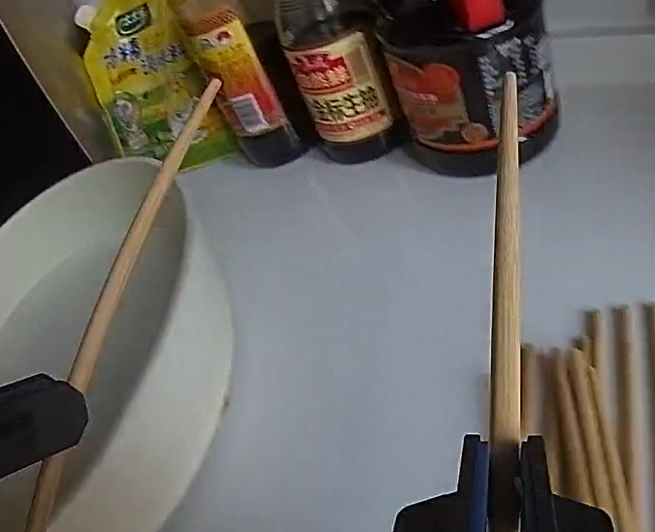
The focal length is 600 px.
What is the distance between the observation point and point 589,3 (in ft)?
1.174

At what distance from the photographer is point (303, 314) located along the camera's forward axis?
13.72 inches

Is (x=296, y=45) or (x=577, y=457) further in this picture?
(x=296, y=45)

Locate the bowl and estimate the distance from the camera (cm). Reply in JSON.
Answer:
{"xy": [206, 330], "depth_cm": 29.9}

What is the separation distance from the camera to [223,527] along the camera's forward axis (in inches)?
10.98

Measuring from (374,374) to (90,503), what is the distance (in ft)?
0.508

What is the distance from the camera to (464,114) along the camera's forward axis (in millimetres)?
332

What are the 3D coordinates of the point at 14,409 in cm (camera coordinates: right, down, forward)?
(-8.6, 3.4, 14.1)

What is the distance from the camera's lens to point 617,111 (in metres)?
0.364

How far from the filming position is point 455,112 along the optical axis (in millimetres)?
333

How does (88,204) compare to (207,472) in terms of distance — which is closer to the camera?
(207,472)

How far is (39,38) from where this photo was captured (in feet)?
1.431

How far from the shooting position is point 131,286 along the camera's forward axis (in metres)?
0.395

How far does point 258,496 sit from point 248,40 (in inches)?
11.08

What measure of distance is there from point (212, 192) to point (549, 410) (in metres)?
0.323

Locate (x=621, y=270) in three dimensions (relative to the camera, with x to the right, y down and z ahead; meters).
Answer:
(0.150, 0.001, 0.282)

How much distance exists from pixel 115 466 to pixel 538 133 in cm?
29.7

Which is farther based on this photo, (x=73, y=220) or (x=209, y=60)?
(x=73, y=220)
